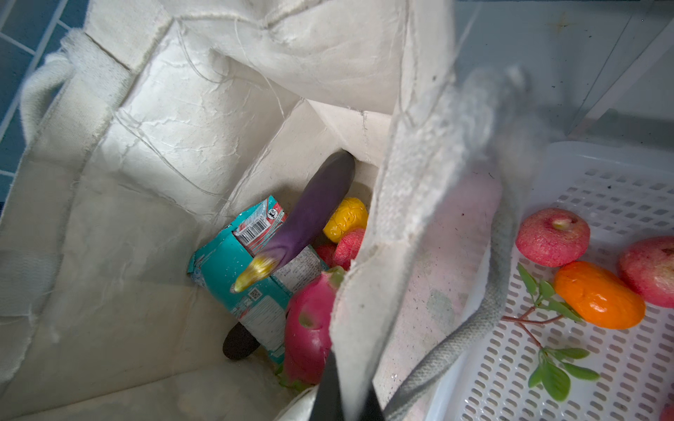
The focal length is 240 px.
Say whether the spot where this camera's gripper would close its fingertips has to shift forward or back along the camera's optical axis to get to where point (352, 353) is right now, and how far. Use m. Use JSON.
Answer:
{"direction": "back", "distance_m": 0.021}

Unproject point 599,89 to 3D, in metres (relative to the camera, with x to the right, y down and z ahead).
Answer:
(0.316, -0.151, 0.292)

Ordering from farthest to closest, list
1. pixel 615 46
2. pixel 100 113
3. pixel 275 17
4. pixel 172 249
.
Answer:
pixel 615 46, pixel 172 249, pixel 100 113, pixel 275 17

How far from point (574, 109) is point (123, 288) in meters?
0.54

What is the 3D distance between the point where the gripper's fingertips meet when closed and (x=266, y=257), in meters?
0.15

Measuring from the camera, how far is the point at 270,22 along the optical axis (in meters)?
0.10

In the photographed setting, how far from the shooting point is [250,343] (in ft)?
0.94

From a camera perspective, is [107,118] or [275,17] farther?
[107,118]

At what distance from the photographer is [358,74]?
0.11 metres

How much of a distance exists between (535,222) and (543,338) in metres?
0.12

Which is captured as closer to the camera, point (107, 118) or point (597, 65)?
point (107, 118)

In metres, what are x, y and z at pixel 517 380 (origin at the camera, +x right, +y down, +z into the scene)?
(0.194, 0.167, 0.261)

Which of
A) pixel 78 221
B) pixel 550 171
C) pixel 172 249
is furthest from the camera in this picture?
pixel 172 249

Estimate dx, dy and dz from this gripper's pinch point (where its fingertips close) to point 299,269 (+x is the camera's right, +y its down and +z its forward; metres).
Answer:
(-0.046, 0.001, 0.166)

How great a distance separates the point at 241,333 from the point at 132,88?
9.68 inches

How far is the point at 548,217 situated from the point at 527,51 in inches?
9.42

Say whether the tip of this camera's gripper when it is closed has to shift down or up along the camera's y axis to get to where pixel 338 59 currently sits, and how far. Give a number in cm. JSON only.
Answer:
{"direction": "up", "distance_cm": 11.8}

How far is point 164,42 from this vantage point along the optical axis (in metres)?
0.13

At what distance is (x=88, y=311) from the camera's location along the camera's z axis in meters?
0.20

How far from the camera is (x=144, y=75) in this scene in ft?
0.46

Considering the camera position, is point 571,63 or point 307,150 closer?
point 307,150

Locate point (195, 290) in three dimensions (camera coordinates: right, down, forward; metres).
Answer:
(-0.177, 0.081, 0.286)

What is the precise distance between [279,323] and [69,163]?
20.9 cm

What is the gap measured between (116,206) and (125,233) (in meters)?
0.03

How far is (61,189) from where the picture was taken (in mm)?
163

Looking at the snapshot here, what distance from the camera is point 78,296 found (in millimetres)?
197

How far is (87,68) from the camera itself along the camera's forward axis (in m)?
0.13
